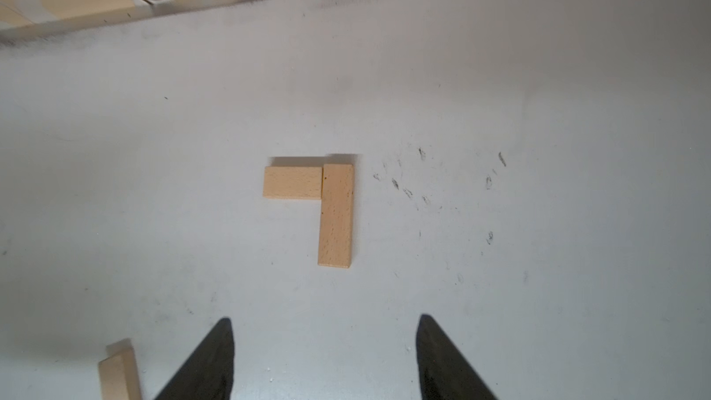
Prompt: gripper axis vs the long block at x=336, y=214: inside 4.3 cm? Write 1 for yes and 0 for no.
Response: 0

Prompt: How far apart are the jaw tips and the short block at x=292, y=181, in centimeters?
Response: 20 cm

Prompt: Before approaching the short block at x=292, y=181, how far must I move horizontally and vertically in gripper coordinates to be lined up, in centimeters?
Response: left: 2 cm, down: 5 cm

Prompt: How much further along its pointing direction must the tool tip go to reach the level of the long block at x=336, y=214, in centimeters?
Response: 17 cm

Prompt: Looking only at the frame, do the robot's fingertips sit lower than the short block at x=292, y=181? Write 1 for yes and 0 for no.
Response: 1

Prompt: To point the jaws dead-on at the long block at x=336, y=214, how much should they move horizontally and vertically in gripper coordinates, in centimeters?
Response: right: 2 cm, down: 7 cm

